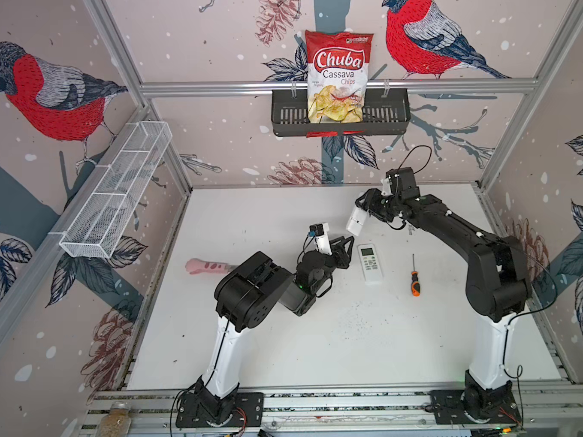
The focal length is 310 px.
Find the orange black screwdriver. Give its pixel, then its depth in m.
(416, 287), 0.946 m
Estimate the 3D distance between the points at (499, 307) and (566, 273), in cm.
49.3
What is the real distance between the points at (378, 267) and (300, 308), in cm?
33.4
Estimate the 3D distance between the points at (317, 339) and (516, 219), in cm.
79.0
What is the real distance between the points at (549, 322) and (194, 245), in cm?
114.1
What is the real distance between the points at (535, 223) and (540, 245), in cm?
6.9
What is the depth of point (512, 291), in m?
0.551
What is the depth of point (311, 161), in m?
1.204
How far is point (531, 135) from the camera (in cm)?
101.6
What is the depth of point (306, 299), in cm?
76.7
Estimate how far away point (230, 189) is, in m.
1.255
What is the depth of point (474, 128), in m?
1.095
